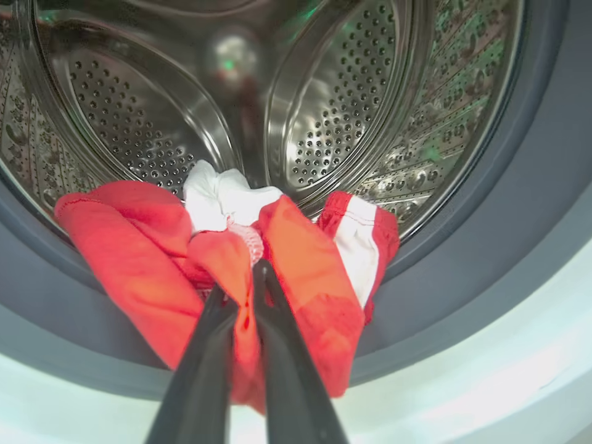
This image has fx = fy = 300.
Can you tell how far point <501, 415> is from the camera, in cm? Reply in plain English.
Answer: 19.6 cm.
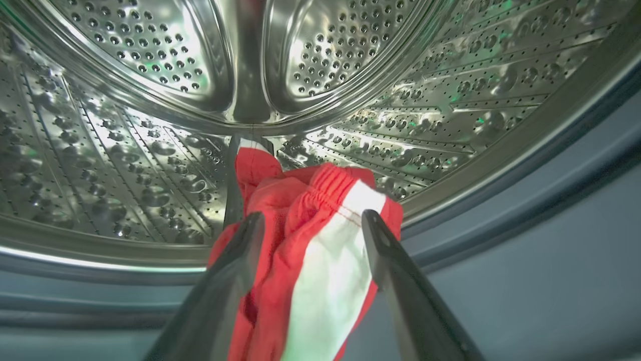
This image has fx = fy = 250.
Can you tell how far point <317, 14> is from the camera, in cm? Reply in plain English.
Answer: 29.0 cm.
